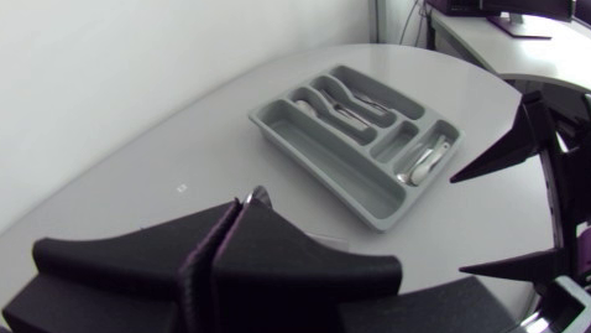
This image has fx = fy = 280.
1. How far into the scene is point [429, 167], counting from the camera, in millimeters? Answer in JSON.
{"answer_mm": 467}
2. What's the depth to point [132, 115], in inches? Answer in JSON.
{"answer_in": 25.2}
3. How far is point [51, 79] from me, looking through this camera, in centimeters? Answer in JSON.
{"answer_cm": 43.7}
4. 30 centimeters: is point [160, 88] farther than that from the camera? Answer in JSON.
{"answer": true}
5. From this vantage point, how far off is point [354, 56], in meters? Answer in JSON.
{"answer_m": 0.804}
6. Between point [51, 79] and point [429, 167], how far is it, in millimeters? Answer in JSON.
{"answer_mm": 821}
